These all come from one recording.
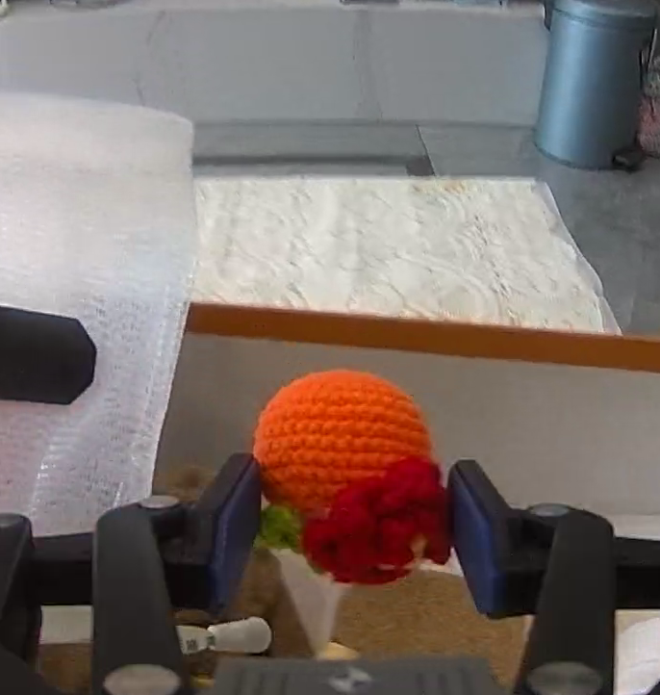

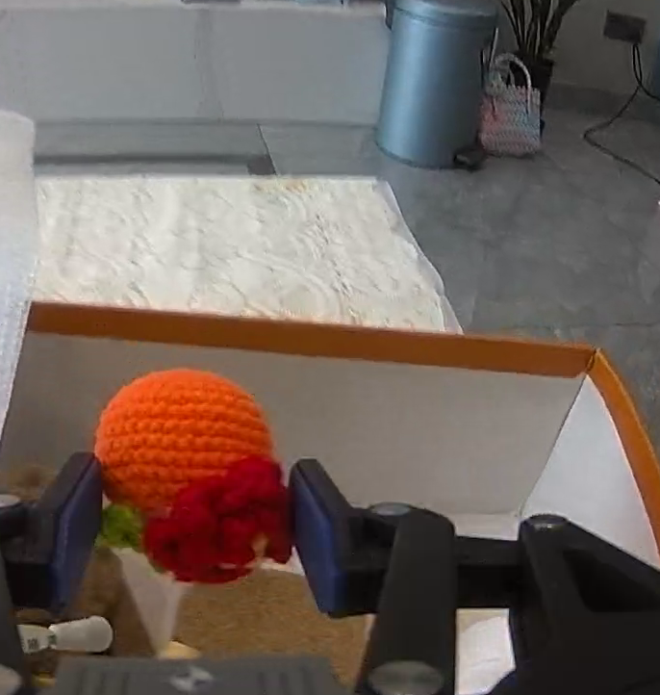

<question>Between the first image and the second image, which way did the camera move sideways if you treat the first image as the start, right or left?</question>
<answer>right</answer>
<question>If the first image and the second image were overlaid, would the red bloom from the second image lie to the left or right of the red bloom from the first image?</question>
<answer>left</answer>
